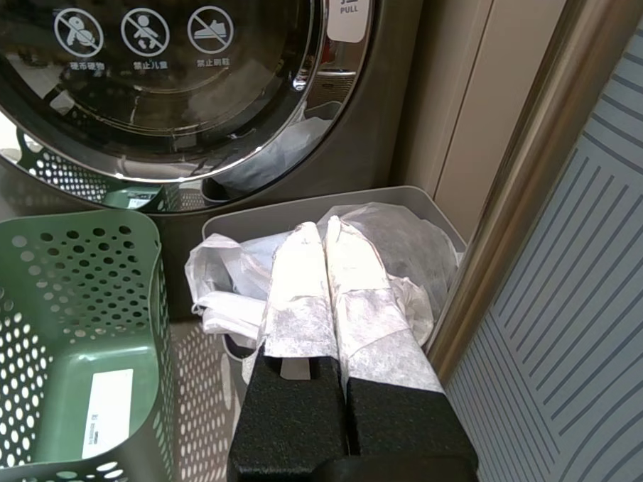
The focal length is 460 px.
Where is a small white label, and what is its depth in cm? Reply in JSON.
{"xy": [111, 384], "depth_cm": 81.4}
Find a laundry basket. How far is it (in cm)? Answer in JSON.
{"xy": [25, 416], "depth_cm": 72.4}
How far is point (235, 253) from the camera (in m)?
0.58
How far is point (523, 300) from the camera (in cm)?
35.4
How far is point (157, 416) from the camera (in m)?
0.55
